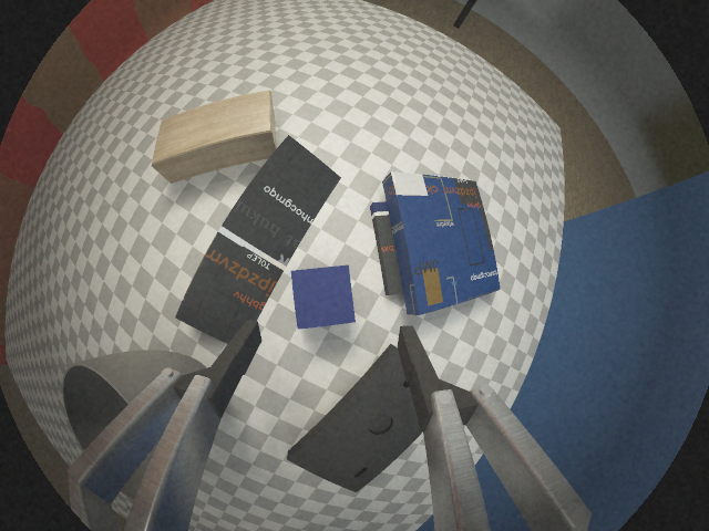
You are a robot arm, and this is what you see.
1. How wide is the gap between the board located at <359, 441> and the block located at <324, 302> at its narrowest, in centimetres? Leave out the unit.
3.9
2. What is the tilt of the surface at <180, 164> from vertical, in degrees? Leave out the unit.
0
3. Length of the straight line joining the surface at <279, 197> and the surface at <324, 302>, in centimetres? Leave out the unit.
8.0
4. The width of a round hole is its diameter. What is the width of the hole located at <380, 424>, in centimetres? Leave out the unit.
2.0
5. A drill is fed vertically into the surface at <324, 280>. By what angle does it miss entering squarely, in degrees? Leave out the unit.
0
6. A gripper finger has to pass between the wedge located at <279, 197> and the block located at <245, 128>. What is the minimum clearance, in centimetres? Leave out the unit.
0.6
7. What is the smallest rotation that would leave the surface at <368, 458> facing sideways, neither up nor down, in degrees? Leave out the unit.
90
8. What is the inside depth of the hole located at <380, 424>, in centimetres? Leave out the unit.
0.4
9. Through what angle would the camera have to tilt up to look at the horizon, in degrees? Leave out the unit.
78
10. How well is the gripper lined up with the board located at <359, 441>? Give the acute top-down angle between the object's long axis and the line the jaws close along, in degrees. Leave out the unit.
50
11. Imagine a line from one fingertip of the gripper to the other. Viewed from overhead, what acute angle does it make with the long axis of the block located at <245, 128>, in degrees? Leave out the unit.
13
